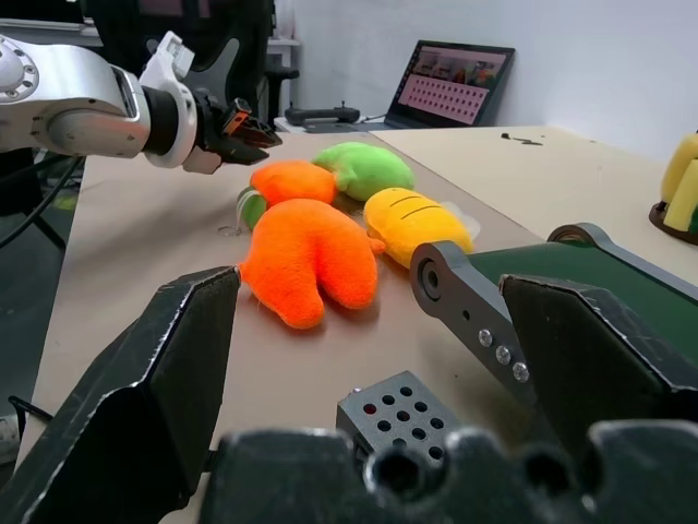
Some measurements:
### hey which is further back, point x=28, y=57 or point x=237, y=209
point x=237, y=209

### How far is the toy at x=292, y=181 from where the picture was taken, in cm?
38.2

### Give the depth of point x=287, y=289 relative to the camera. [cm]
26.7

